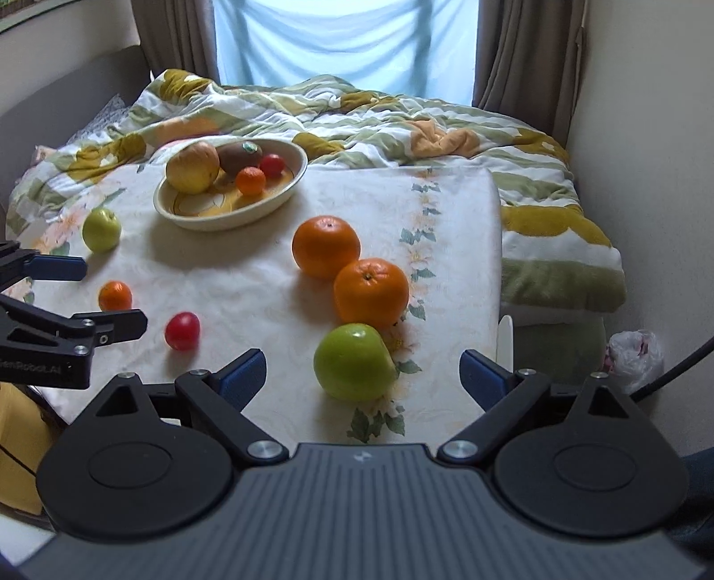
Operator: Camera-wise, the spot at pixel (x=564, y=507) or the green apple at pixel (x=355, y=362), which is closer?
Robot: the spot at pixel (x=564, y=507)
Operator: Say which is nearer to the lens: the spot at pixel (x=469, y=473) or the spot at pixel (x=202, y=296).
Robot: the spot at pixel (x=469, y=473)
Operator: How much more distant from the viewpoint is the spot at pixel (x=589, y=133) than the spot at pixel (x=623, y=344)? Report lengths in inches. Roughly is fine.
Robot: about 14 inches
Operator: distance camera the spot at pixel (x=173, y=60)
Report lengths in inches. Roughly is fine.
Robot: about 48 inches
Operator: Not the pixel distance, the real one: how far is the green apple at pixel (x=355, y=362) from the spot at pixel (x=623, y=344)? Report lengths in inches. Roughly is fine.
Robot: about 25 inches
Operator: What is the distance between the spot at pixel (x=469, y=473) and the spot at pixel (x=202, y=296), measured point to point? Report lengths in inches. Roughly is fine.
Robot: about 11 inches
